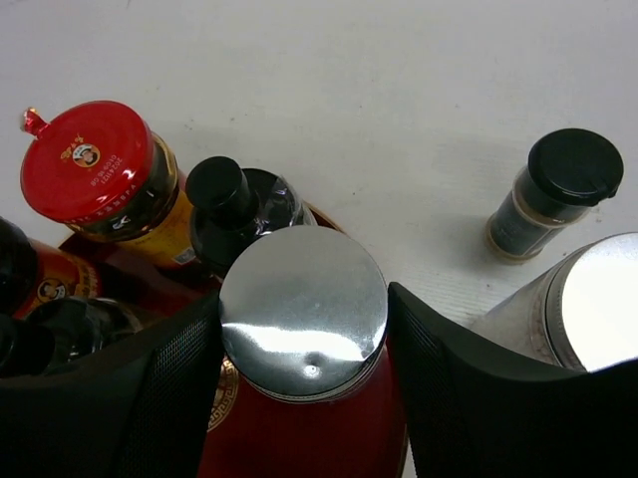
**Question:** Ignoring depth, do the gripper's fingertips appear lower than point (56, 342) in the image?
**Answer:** No.

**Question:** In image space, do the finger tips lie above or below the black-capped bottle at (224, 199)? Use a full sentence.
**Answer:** The finger tips appear below the black-capped bottle at (224, 199) in the 2D image.

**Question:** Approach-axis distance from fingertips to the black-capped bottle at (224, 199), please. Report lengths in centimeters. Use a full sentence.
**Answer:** The forward offset of the black-capped bottle at (224, 199) from the gripper's fingertips along the tool axis is 3.2 centimeters.

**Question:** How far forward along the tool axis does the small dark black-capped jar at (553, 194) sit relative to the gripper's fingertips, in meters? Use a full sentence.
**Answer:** Ignoring sideways offset, the small dark black-capped jar at (553, 194) is ahead of the fingertips along the gripper's axis by 0.052 meters.

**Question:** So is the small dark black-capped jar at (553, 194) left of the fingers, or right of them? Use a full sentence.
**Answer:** The side of the gripper that the small dark black-capped jar at (553, 194) is on is the right.

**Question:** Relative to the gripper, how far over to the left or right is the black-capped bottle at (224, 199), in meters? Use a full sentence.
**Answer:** Centering the tool tip on the black-capped bottle at (224, 199) calls for a sideways translation of 0.033 meters to the left.

